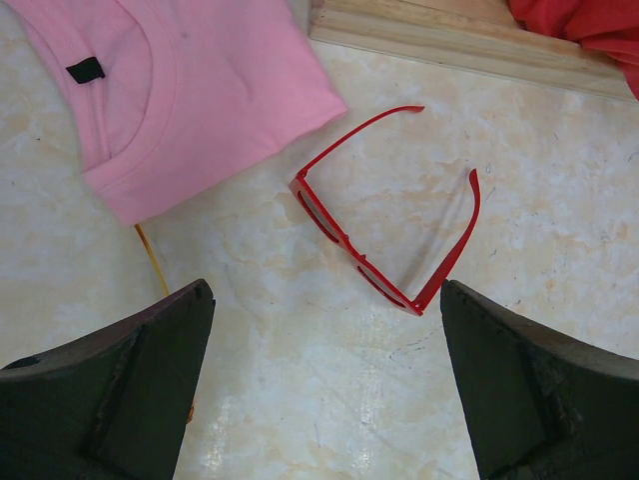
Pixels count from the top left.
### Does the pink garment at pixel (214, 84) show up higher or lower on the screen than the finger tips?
Higher.

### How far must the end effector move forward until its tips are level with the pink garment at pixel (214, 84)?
191 mm.

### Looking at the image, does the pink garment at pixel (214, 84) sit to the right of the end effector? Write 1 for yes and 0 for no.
0

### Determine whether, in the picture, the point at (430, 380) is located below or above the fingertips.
Below.

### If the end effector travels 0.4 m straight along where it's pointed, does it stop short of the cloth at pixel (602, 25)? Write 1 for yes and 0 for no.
0

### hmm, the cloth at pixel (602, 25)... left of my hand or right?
Right.

